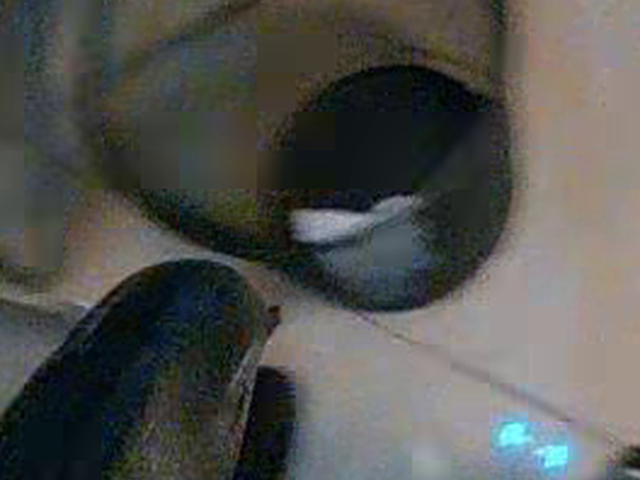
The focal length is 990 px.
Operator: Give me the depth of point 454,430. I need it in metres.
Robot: About 0.688 m
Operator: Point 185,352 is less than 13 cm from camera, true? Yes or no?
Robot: Yes
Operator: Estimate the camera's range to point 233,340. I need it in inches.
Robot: About 3.8 in
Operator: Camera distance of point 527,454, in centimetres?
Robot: About 66.6 cm
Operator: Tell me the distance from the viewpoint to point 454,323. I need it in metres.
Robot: About 0.705 m
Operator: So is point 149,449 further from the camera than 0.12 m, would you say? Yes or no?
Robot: No
